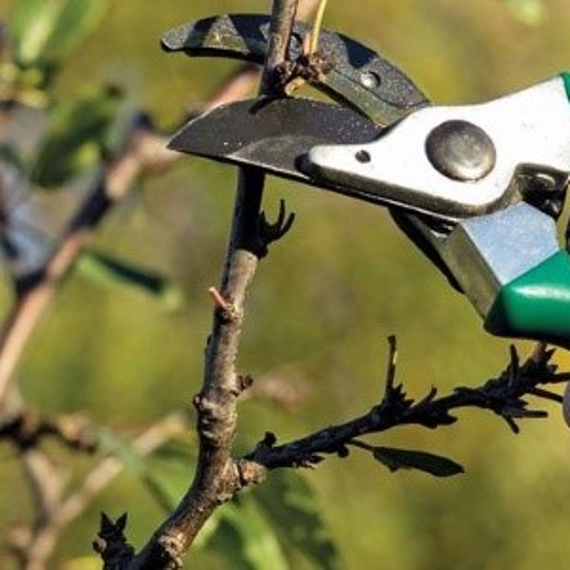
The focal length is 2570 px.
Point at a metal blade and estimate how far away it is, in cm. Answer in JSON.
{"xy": [331, 59], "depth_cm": 58.3}
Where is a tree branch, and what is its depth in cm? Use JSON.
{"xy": [415, 415], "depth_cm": 54.7}
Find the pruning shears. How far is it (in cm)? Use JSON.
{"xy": [466, 190], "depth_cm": 59.3}
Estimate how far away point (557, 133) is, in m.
0.612
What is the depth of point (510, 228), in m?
0.590
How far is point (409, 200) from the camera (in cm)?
58.5
